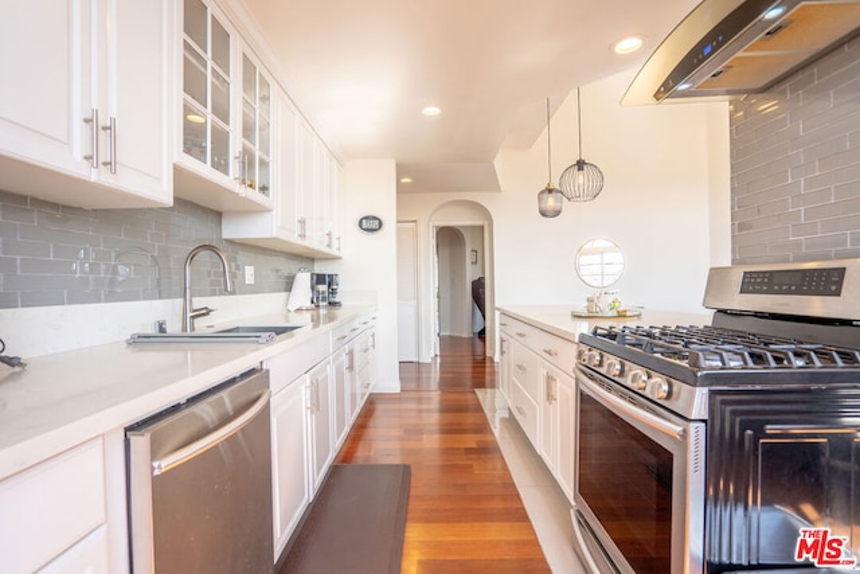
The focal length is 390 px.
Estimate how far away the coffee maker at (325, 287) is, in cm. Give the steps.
Opposite edges: (324, 273), (324, 305)
Physical size ≈ 30.2 cm
Size in pixels = 305 - 273 = 32 px
Depth = focal length · physical size / size in pixels = 390 · 30.2 / 32 = 368.1 cm
